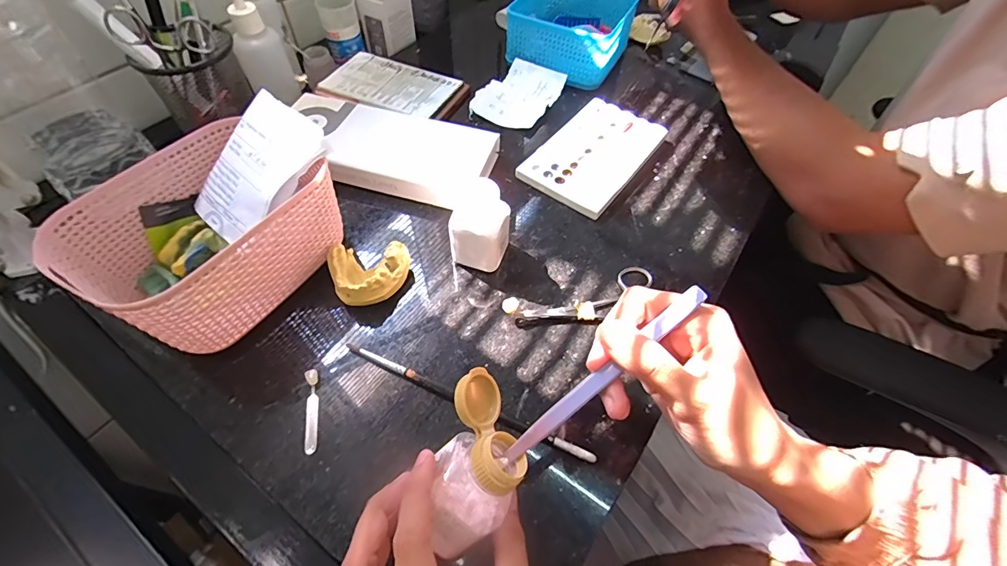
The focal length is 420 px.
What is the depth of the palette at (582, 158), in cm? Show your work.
Opposite edges: (628, 110), (554, 199)
True span across the line of sight ≈ 11.9 cm
Span in pixels = √((628 − 554)² + (199 − 110)²) = 116 px
Depth = focal length × true span / span in pixels = 420 × 11.9 / 116 = 43.1 cm
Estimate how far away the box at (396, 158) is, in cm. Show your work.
Opposite edges: (293, 106), (499, 151)
True span across the line of sight ≈ 21.1 cm
Span in pixels = √((499 − 293)² + (151 − 106)²) = 211 px
Depth = focal length × true span / span in pixels = 420 × 21.1 / 211 = 42.0 cm
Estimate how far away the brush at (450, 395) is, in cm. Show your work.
Opposite edges: (347, 347), (595, 463)
True span across the line of sight ≈ 19.0 cm
Span in pixels = √((595 − 347)² + (463 − 347)²) = 274 px
Depth = focal length × true span / span in pixels = 420 × 19.0 / 274 = 29.1 cm
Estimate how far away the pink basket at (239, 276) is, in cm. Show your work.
Opposite edges: (85, 301), (326, 162)
True span across the line of sight ≈ 20.9 cm
Span in pixels = √((326 − 85)² + (301 − 162)²) = 278 px
Depth = focal length × true span / span in pixels = 420 × 20.9 / 278 = 31.6 cm
